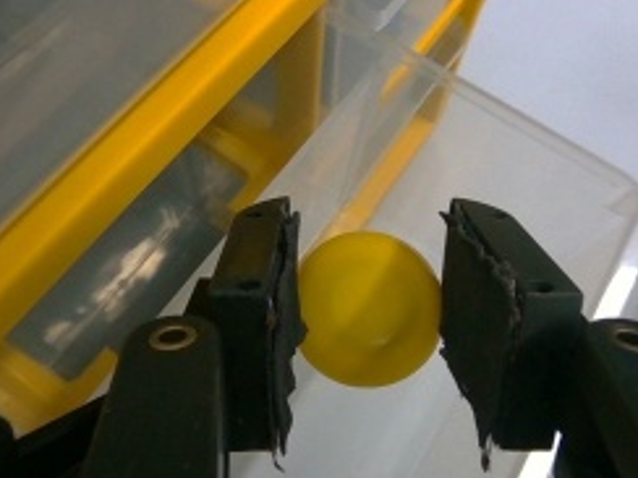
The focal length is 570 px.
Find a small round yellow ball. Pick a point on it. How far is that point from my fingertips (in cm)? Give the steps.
Where the fingertips would meet: pixel (364, 265), depth ≈ 11.4 cm
Small round yellow ball: pixel (369, 309), depth ≈ 8.6 cm
Ahead = object depth - fingertip depth = 8.6 - 11.4 = -2.8 cm
Right of the fingertips ≈ -0.1 cm
Down from the fingertips ≈ 0.5 cm
Total distance = √(ahead² + right² + down²) = √((-2.8)² + (-0.1)² + 0.5²) = 2.8 cm
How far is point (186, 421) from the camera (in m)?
0.057
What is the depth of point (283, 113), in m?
0.185
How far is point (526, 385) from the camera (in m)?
0.074
